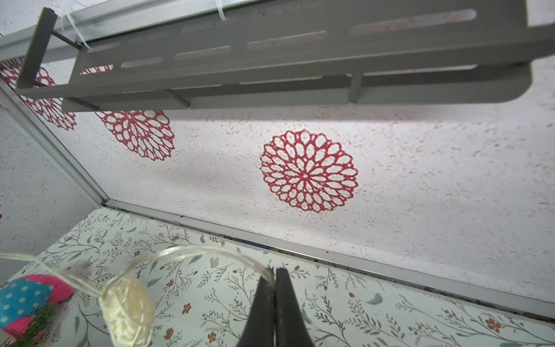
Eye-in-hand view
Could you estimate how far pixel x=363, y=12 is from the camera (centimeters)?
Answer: 14.6cm
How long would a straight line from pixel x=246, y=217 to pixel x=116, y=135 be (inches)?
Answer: 14.0in
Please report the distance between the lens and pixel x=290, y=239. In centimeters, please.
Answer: 45.2cm
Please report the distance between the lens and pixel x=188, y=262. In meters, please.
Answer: 0.437m
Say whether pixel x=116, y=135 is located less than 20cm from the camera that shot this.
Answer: no
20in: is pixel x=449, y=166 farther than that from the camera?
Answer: no
